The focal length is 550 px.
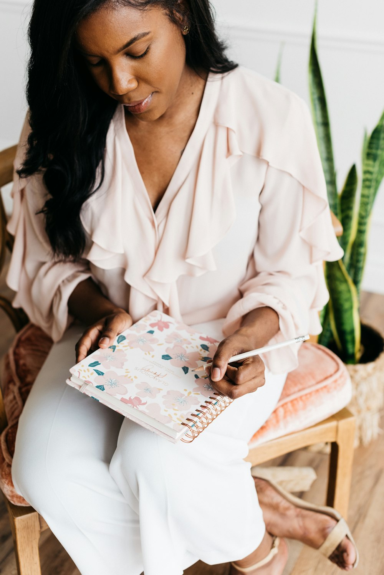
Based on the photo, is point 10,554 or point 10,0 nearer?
point 10,554

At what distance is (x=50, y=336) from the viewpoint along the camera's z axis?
57.3 inches

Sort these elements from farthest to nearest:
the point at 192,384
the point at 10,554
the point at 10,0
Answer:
1. the point at 10,0
2. the point at 10,554
3. the point at 192,384

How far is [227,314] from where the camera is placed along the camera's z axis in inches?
52.3

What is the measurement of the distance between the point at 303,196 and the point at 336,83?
1.17m

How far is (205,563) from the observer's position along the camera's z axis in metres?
1.42

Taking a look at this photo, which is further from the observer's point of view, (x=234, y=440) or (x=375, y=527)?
(x=375, y=527)

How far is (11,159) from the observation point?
1391mm

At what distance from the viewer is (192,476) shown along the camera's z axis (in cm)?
100

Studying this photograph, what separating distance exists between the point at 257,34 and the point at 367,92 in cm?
48

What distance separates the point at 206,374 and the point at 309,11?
5.33 ft

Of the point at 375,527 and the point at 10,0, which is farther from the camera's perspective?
the point at 10,0

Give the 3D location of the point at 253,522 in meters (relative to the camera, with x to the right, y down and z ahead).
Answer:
(0.12, 0.46, 1.09)

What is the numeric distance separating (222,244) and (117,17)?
510 mm

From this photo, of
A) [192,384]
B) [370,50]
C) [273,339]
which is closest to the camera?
[192,384]

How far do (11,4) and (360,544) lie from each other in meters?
2.60

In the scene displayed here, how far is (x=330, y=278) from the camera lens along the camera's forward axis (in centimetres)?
162

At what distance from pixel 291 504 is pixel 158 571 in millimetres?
419

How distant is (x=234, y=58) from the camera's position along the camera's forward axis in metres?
2.22

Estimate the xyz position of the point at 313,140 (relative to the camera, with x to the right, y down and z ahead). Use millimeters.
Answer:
(261, -316, 1190)

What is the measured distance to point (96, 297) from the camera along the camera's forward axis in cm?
130

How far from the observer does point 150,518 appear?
1009mm

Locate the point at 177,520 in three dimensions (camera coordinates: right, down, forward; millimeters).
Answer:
(-27, 431, 1021)
